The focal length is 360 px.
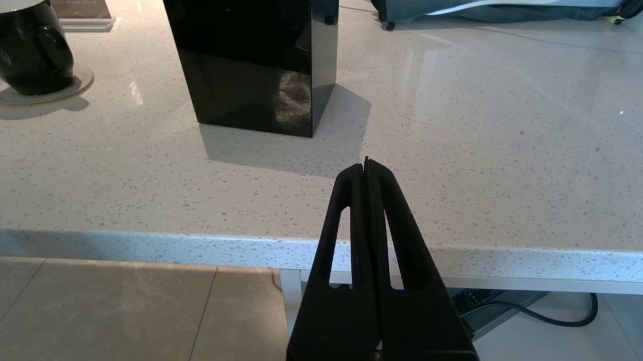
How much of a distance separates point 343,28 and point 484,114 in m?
0.29

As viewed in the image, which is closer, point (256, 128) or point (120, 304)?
point (256, 128)

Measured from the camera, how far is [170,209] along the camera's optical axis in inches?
12.11

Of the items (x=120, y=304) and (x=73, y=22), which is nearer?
(x=73, y=22)

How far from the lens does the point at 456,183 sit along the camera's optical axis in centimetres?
33.5

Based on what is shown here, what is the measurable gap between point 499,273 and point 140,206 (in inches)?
12.19

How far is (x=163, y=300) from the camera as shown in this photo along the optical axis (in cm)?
114.1

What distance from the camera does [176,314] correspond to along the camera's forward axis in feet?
3.65

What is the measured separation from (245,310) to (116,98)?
0.84 m

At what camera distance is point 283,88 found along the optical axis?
13.61 inches

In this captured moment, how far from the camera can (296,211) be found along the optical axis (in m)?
0.31

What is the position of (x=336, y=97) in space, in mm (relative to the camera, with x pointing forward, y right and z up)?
(439, 18, 99)

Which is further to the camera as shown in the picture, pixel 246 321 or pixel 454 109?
pixel 246 321

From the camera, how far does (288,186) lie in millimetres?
327

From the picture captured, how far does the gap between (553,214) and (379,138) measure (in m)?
0.18

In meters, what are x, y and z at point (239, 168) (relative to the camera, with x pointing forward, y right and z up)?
(0.344, -0.076, 0.011)

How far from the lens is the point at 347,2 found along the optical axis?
0.68 metres
